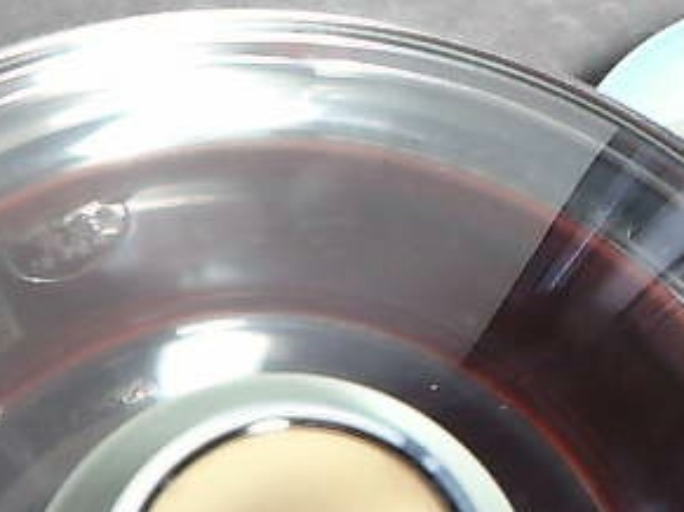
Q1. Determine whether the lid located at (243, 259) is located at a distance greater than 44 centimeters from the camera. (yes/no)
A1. No

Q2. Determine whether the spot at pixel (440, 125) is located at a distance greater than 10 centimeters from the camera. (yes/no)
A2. Yes

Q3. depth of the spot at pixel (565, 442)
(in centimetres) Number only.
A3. 22.8

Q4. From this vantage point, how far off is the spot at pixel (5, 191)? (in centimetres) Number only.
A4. 20.7

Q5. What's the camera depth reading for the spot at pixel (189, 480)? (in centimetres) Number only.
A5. 12.3

